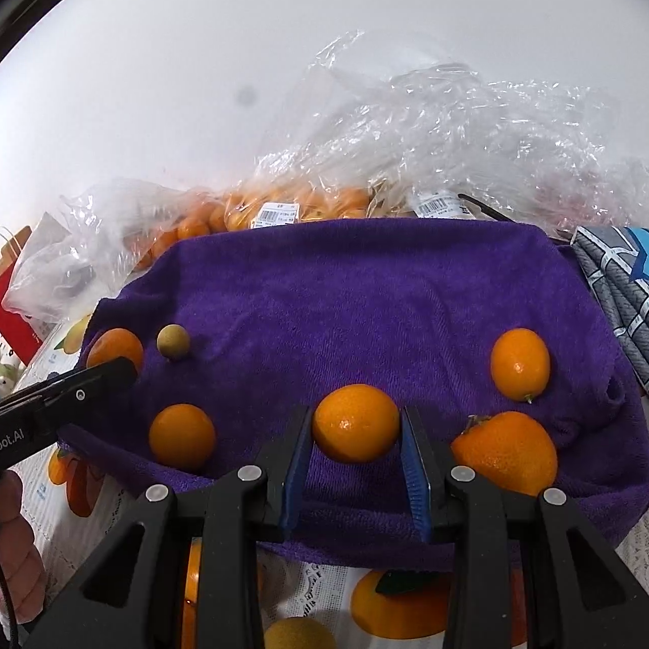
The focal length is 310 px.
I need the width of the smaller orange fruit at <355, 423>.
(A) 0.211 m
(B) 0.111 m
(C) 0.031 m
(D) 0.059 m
C

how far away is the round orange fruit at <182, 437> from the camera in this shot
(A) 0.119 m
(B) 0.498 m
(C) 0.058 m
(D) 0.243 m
A

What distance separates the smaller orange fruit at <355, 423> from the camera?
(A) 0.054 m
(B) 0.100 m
B

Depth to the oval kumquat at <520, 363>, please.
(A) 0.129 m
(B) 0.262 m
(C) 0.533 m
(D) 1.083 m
A

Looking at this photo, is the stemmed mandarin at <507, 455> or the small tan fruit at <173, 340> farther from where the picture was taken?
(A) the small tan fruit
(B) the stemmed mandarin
A

